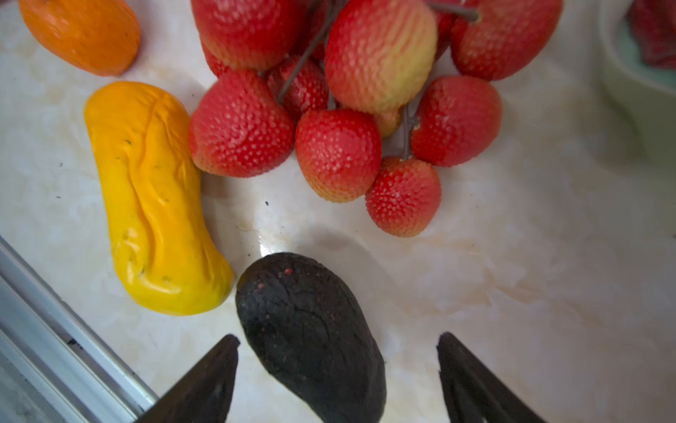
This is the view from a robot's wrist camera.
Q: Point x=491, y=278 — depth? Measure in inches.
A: 5.3in
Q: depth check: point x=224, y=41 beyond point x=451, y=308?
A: no
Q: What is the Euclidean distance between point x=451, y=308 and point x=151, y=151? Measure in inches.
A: 7.0in
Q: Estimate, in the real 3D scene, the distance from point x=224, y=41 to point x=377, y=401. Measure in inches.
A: 5.9in
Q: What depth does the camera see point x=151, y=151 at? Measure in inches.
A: 4.5in
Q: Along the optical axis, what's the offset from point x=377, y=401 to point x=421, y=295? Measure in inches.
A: 1.2in
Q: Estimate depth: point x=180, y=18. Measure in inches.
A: 5.9in
